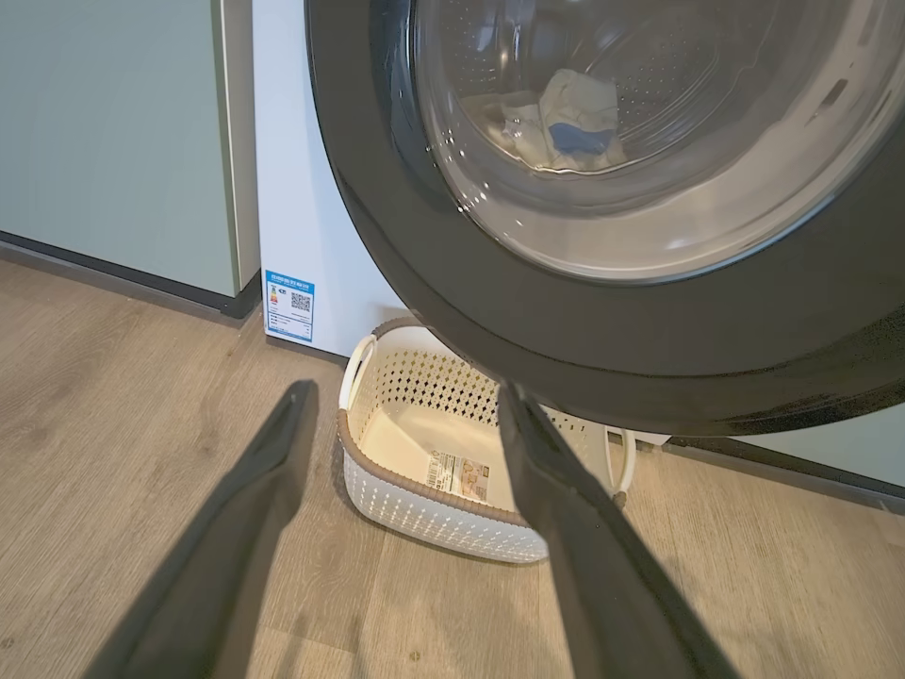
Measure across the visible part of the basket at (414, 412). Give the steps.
True size ~ 26.1 cm
Edges: (387, 323), (456, 551)
Apparent size = sqrt((456 - 387)**2 + (551 - 323)**2) = 238 px
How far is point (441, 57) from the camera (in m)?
0.392
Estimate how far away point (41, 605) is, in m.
0.428
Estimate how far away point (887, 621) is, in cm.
54.4
